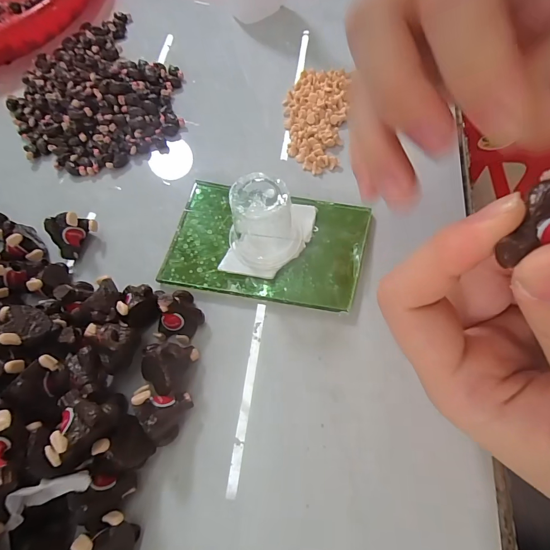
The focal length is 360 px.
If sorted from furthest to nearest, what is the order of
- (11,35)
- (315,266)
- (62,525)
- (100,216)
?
(11,35) > (100,216) > (315,266) > (62,525)

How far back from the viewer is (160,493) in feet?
0.493

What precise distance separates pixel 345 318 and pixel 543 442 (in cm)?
9.2

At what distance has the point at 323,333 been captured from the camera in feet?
0.580

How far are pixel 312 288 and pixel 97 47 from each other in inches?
10.16

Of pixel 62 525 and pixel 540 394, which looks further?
pixel 62 525

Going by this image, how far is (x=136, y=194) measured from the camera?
0.223 m

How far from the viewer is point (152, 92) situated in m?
0.254

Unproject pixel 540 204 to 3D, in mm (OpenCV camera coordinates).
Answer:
(65, -17, 88)

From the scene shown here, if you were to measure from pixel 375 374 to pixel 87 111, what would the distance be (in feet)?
0.788

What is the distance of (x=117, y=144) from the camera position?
0.234 meters

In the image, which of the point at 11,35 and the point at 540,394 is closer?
the point at 540,394

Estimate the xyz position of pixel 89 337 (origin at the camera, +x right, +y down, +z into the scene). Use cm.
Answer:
(-8.3, 2.8, 16.1)

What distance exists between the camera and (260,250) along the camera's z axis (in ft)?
0.623

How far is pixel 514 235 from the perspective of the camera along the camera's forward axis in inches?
3.43

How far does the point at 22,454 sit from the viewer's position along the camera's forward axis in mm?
126

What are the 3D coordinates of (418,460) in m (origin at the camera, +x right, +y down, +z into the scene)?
(0.060, 0.077, 0.150)

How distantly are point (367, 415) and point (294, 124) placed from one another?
0.589ft

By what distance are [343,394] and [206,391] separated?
0.208 feet

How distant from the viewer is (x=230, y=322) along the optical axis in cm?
18.3

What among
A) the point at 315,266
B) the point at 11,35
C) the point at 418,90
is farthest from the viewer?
the point at 11,35

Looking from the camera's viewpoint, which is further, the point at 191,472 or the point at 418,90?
the point at 191,472

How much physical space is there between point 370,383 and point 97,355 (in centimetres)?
12.2
